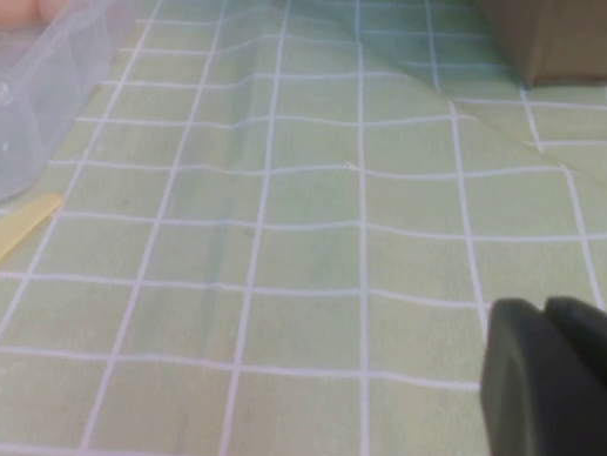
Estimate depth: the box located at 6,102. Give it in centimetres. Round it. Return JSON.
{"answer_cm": 31}
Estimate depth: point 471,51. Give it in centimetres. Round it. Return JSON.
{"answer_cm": 45}
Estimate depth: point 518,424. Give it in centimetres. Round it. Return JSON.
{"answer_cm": 10}
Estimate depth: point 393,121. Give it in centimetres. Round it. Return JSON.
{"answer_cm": 38}
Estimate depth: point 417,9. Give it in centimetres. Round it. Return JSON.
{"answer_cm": 49}
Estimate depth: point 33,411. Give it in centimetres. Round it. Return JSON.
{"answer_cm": 25}
